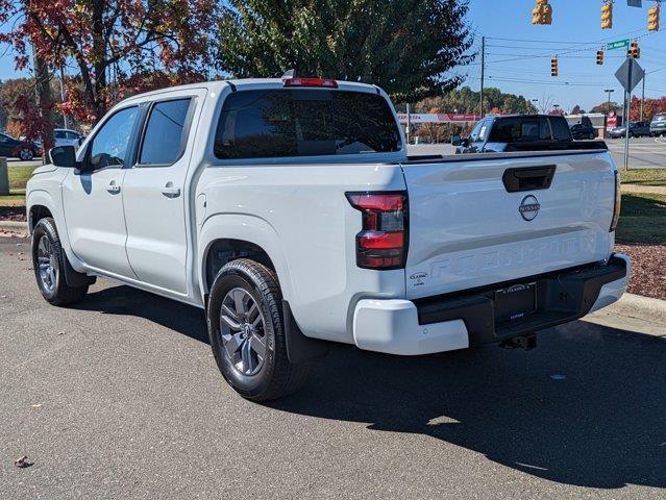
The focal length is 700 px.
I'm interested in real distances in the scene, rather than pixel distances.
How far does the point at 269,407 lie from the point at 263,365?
320 mm

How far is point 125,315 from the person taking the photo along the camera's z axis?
21.7ft

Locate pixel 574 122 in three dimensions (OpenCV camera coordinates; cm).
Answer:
(2446, -1292, 7119)

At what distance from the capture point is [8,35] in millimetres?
11883

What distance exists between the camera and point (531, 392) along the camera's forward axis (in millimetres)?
4555

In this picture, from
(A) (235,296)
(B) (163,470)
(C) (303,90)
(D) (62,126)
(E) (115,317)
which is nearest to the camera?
(B) (163,470)

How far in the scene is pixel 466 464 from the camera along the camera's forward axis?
360cm

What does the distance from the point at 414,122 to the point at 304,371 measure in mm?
72123

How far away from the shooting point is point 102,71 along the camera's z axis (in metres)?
12.1

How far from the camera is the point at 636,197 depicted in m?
13.9

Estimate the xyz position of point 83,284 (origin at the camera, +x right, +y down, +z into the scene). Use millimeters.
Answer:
(-2393, 335, 6762)

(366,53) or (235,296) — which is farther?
(366,53)

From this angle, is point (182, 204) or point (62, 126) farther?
point (62, 126)

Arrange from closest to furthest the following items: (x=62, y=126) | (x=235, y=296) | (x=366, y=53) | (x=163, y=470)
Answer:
(x=163, y=470), (x=235, y=296), (x=366, y=53), (x=62, y=126)

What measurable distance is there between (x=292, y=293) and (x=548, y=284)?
1524mm

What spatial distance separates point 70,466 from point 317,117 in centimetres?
299

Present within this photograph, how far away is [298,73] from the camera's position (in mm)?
11203

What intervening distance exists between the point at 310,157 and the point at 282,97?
19.2 inches

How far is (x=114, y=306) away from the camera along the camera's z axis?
22.8 feet

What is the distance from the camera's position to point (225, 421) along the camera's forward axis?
164 inches

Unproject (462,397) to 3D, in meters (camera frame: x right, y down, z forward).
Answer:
(0.82, 0.94, 4.49)

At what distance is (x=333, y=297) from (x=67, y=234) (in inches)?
144

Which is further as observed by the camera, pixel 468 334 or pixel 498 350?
pixel 498 350
